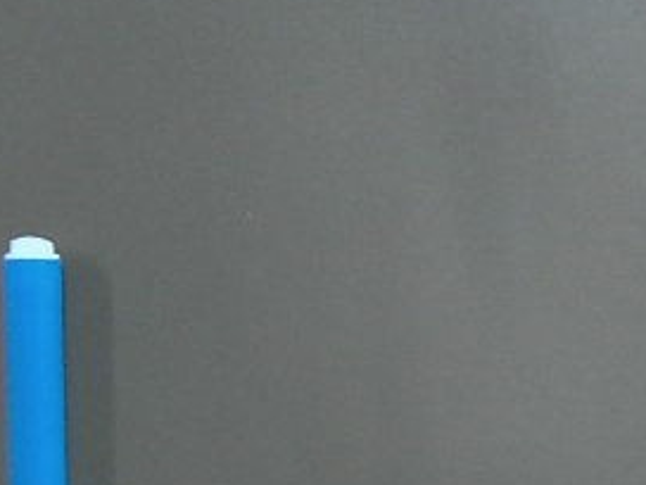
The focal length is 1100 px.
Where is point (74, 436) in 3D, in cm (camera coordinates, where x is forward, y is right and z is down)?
(32.0, -7.0, 5.5)

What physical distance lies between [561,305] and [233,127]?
0.107m

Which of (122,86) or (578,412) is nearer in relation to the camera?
(578,412)

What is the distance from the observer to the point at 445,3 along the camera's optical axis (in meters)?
0.315

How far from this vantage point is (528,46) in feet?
1.021

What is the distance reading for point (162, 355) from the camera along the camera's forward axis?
319mm

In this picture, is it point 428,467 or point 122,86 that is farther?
point 122,86

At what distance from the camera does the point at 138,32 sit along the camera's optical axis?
12.88 inches

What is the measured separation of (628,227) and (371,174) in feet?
0.244

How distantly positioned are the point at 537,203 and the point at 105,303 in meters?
0.127

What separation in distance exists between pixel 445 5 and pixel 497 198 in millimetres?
57

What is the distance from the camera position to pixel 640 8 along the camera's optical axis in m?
0.308

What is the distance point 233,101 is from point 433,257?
0.073 meters

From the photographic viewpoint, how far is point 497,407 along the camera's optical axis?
11.99 inches

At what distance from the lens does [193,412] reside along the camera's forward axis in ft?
1.037

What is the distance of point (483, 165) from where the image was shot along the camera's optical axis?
310 mm

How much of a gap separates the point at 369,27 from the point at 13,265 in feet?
0.393

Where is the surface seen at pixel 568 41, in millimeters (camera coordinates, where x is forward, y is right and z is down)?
(310, 70, -57)

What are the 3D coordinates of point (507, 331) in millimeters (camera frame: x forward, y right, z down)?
(306, 52, 25)

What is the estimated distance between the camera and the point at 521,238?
30.7cm
